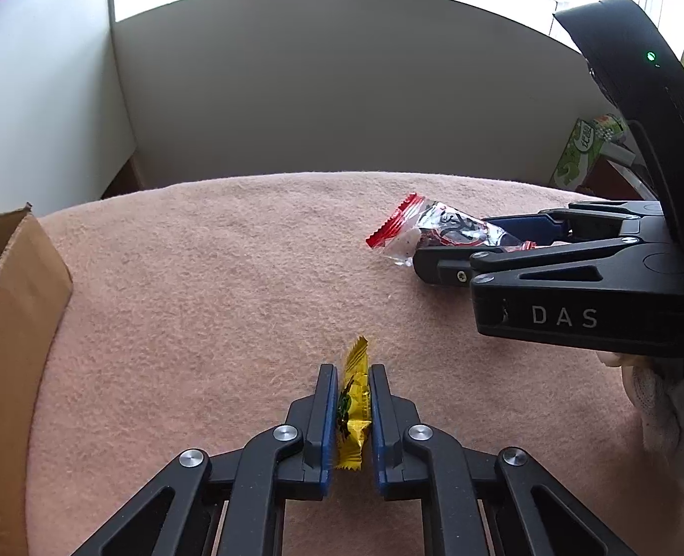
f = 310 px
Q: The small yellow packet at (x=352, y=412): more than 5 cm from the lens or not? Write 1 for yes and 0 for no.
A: 1
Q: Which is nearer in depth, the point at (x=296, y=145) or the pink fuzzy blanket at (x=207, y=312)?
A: the pink fuzzy blanket at (x=207, y=312)
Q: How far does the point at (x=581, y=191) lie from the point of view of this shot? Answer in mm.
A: 625 mm
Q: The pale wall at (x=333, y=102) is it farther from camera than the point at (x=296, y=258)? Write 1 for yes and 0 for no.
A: 1
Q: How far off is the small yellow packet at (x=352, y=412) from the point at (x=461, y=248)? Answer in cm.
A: 8.4 cm
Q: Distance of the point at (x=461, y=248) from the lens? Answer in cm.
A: 13.0 cm
